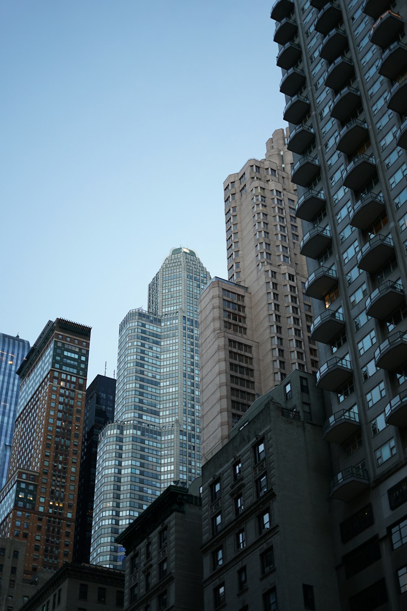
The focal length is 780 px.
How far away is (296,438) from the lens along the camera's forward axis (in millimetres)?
74312

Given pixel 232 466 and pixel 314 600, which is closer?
pixel 314 600

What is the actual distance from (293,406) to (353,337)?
32.3 feet

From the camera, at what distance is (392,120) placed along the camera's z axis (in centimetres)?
7812

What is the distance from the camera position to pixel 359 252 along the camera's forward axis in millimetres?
77625

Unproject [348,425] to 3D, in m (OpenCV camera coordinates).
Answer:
(13.10, 10.85, 70.19)

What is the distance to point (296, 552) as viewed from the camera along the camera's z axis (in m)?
66.4

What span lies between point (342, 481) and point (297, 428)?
30.6 feet

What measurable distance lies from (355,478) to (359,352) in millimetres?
12958

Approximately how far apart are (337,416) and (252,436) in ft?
29.8

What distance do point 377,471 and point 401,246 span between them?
20430mm

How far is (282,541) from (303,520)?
3.53 meters

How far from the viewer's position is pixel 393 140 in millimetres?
76812

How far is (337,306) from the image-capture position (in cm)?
7956

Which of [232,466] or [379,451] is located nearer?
[379,451]

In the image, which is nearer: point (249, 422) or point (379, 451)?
point (379, 451)

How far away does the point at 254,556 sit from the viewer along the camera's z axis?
69500mm

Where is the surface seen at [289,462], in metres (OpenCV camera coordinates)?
(8.02, 14.58, 72.25)

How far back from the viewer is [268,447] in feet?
240

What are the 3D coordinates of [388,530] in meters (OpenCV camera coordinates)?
(14.86, 18.14, 62.44)

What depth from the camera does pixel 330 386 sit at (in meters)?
76.1
